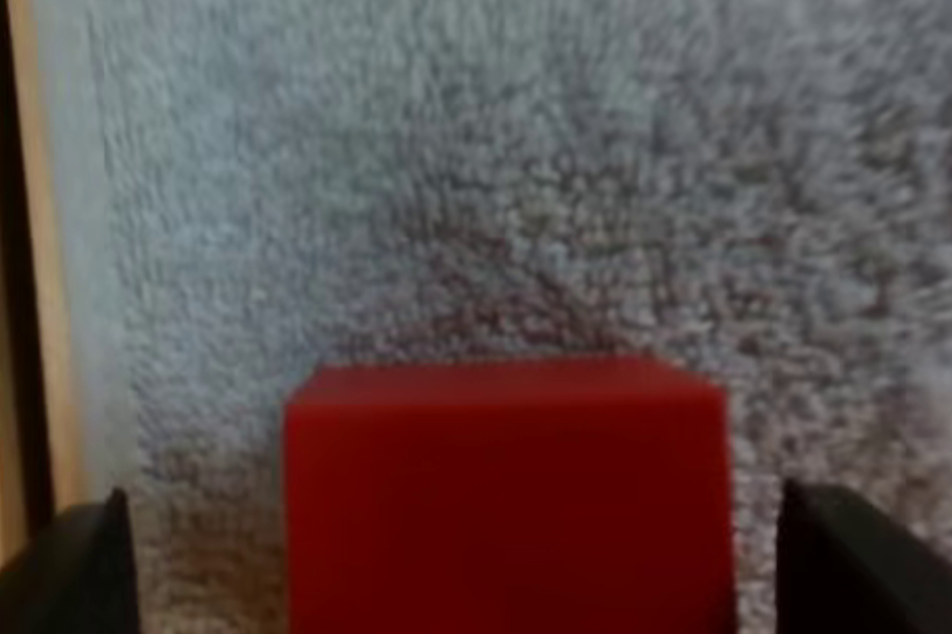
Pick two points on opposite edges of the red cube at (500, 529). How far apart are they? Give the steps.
Actual span ≈ 3.8 cm
Endpoints: (284, 529), (731, 529)
Span in pixels = 731 - 284 = 447 px
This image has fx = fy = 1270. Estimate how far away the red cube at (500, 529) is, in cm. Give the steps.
Depth = focal length × actual span / span in pixels = 1270 × 3.8 / 447 = 10.8 cm
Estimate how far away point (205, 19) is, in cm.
15.2
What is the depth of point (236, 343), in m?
0.151
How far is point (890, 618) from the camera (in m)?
0.088
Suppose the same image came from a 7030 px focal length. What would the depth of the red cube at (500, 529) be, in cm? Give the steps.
Depth = focal length × actual span / span in pixels = 7030 × 3.8 / 447 = 59.8 cm
